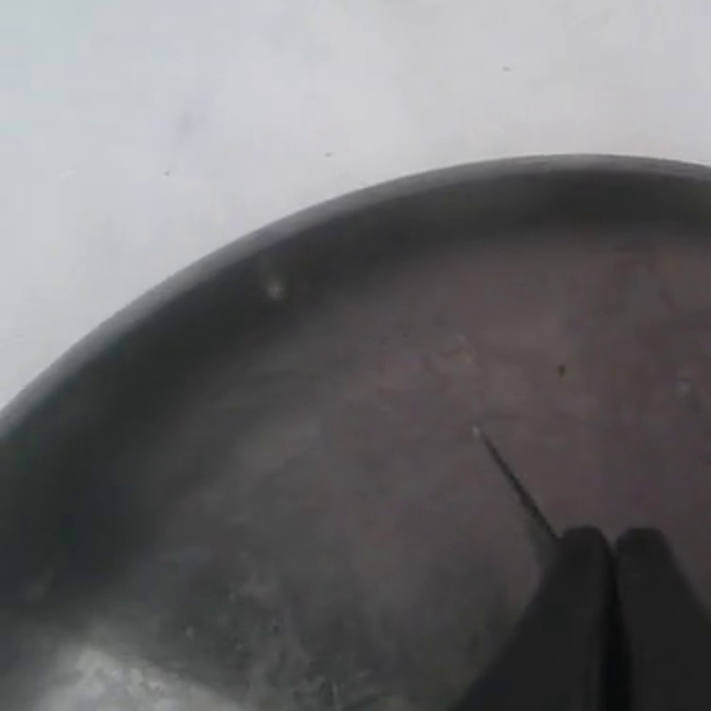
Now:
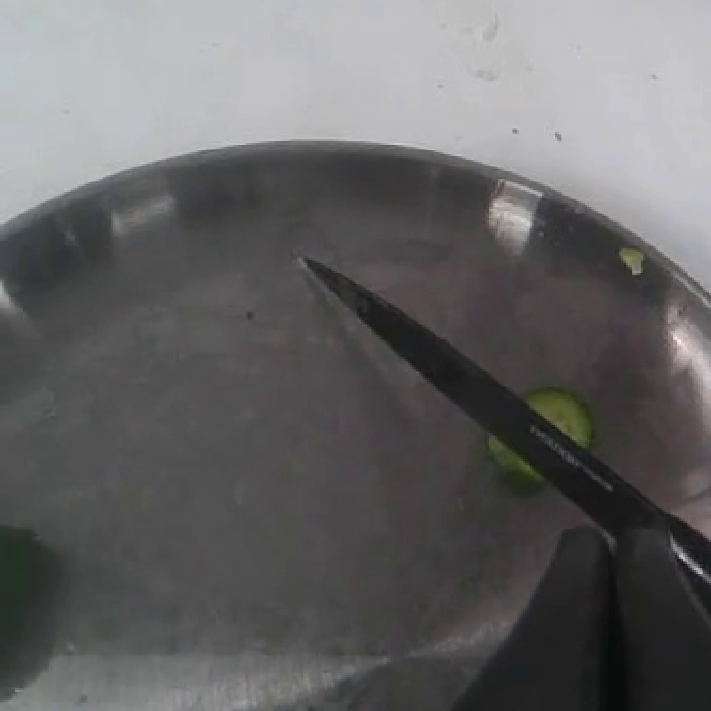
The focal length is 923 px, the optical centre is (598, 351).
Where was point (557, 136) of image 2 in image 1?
out of view
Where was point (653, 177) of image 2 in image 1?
out of view
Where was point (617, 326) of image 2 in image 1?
out of view
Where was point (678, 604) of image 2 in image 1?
on the gripper
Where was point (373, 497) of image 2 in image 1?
hidden
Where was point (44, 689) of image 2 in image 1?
out of view
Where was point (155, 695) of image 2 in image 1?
out of view
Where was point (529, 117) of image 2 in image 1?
out of view
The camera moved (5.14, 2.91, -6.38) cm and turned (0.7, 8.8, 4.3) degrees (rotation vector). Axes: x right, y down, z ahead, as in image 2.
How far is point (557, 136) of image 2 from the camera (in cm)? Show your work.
Same point in image 1: out of view, so can't triangulate
Depth: about 29.3 cm
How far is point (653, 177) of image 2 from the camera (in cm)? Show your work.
Same point in image 1: out of view, so can't triangulate
Depth: about 30.4 cm
